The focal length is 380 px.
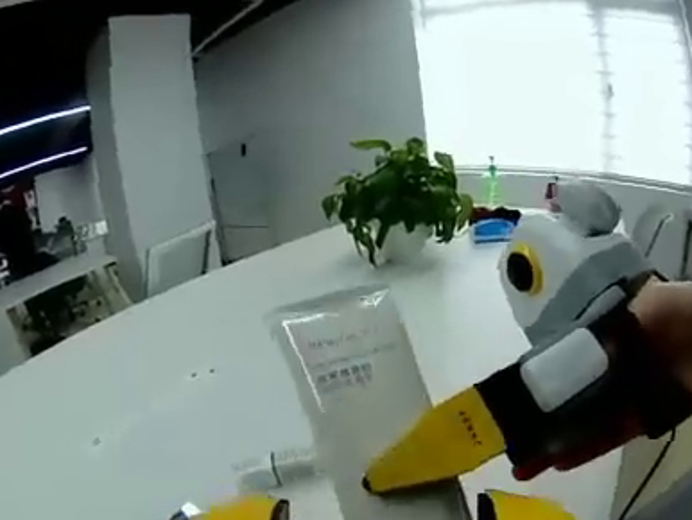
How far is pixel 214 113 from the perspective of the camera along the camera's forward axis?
3615 mm

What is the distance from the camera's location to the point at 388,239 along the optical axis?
3.286 feet

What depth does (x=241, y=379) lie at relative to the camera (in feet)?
1.82

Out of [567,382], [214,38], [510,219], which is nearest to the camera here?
[567,382]

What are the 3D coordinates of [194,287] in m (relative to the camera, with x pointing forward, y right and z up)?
(1.087, -0.461, -0.072)

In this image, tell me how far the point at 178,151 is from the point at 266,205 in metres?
1.02

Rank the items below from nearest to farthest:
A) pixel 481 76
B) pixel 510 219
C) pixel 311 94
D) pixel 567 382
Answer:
pixel 567 382 → pixel 510 219 → pixel 481 76 → pixel 311 94

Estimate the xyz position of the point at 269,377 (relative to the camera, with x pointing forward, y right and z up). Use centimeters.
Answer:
(55.2, -11.9, -17.7)

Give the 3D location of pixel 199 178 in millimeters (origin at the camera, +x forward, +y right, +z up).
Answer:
(2928, -1200, 706)

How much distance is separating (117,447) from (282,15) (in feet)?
11.36

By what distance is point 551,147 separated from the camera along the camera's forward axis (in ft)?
6.59

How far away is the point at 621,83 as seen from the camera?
1591 mm

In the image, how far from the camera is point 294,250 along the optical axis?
136.4 centimetres

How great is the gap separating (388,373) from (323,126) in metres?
2.97

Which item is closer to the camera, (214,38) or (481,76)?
(481,76)

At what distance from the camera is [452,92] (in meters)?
2.28

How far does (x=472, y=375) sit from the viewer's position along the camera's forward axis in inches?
19.20

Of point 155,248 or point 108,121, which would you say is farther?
point 108,121

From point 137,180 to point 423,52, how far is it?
2205 millimetres

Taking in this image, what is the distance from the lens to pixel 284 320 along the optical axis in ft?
0.53

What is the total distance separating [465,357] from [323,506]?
31.8cm

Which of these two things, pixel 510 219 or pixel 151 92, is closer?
pixel 510 219

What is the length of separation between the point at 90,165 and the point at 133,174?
11.462ft
